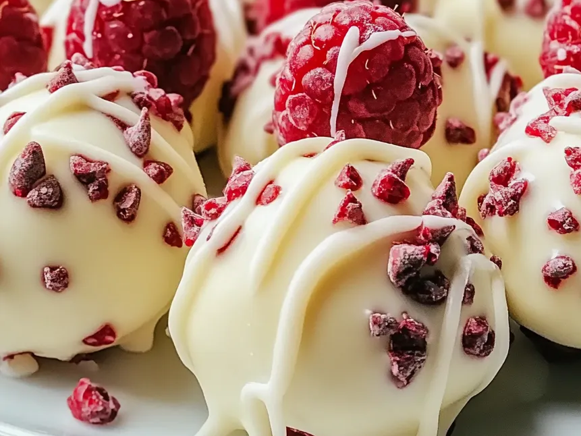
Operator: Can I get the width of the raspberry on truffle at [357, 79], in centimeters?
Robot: ~2.0 centimeters
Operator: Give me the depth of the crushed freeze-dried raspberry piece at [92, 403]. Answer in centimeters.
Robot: ~18.5 centimeters
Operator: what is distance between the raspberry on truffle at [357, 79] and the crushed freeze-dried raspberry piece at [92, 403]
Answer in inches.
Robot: ~2.0 inches
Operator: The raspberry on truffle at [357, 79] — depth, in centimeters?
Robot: ~19.0 centimeters
